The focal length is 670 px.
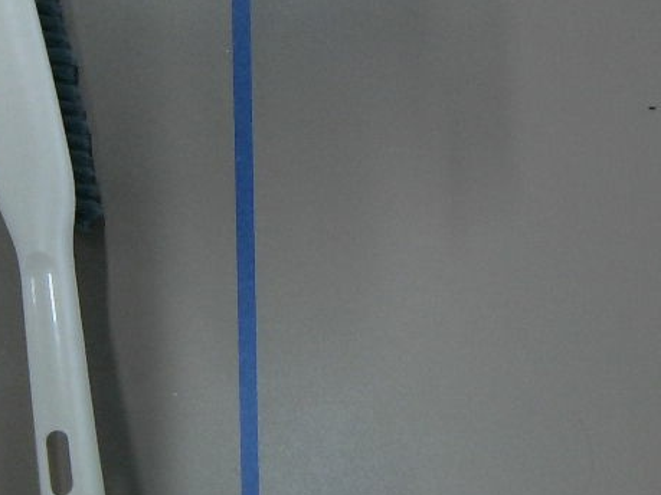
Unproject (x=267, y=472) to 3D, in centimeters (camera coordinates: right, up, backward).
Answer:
(-3.6, -12.7, -37.4)

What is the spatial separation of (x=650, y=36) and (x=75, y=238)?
0.338 meters

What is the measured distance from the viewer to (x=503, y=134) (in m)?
0.370

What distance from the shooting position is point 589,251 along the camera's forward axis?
37.3 centimetres

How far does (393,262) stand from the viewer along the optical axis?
0.371m

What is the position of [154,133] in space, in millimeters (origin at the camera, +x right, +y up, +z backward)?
(-95, 62, -366)

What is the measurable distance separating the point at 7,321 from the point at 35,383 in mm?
87

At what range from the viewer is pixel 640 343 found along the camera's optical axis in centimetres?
37.6

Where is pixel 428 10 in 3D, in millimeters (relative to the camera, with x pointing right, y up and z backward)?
(54, 130, -367)

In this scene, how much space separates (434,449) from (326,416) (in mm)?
65

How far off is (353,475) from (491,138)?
8.08 inches

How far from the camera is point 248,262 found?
37.0 cm

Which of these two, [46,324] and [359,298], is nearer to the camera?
[46,324]

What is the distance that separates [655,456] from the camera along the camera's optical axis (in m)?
0.378

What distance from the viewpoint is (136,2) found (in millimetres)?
364

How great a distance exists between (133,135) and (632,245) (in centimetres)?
28.5

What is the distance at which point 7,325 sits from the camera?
1.213ft

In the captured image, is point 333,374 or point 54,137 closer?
point 54,137

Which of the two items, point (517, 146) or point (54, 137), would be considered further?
point (517, 146)

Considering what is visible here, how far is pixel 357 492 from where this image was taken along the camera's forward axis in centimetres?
37.5

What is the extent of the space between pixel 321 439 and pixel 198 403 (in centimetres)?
7.2
